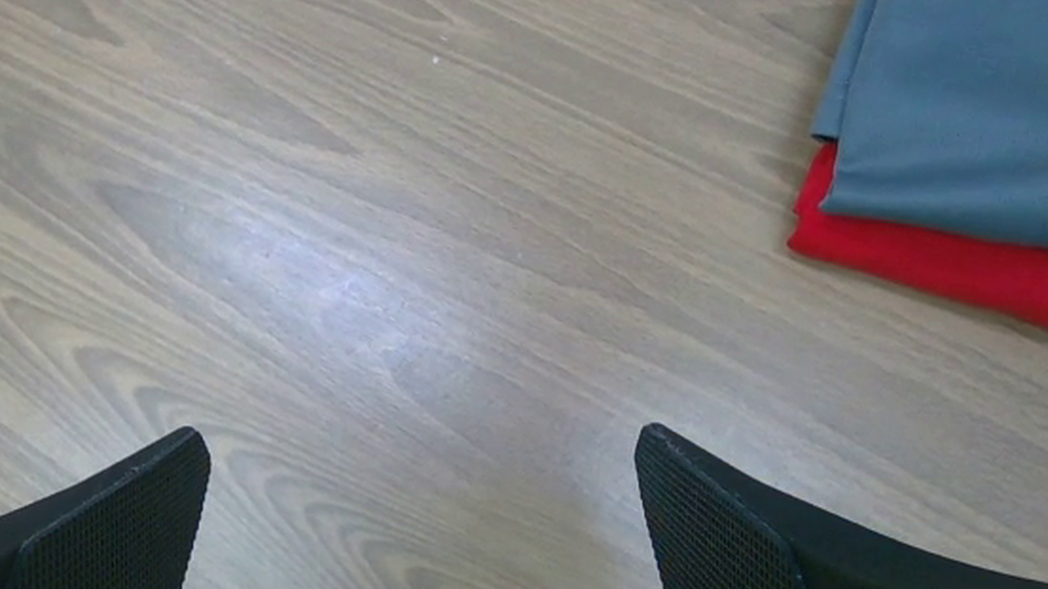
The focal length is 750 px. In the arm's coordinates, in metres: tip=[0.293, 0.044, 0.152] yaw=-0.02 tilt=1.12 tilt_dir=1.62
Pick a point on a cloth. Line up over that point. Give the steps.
Cloth: at (931, 108)
Where the gripper would land: (482, 482)
Offset right in the image ≈ 0.155 m
Offset up in the image ≈ 0.115 m
Image right, in the arm's axes = (cos(yaw), sin(yaw)) = (cos(-0.02), sin(-0.02)) = (1.000, -0.020)
Image up, in the arm's axes = (-sin(yaw), cos(yaw)) = (0.020, 1.000)
Move = offset right · image right + offset up · image up = 0.155 · (1.000, -0.020) + 0.115 · (0.020, 1.000) = (0.157, 0.112) m
Target = tip + move = (0.293, 0.044) + (0.157, 0.112) = (0.450, 0.156) m
Length of the move = √(0.157² + 0.112²) = 0.193 m
Lined up already (within 0.02 m)? 0.193 ≥ 0.02, so no
